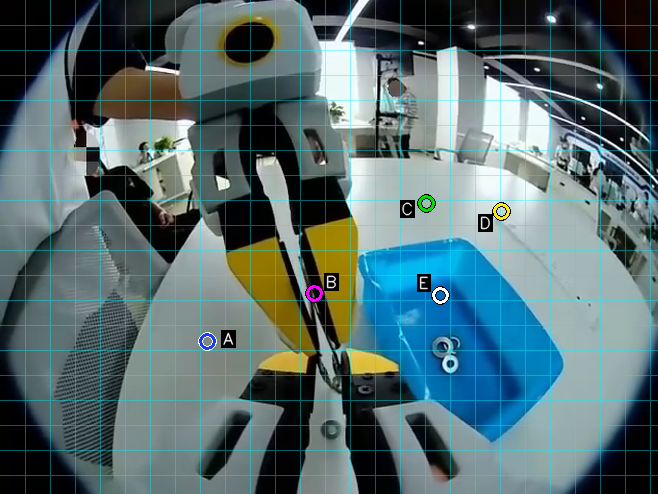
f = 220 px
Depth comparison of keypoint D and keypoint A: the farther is keypoint D.
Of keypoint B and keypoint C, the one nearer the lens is keypoint B.
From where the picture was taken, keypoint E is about twenty centimetres away.
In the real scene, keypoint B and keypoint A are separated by fifteen centimetres, point to point.
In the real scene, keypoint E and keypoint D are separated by thirty-four centimetres, point to point.
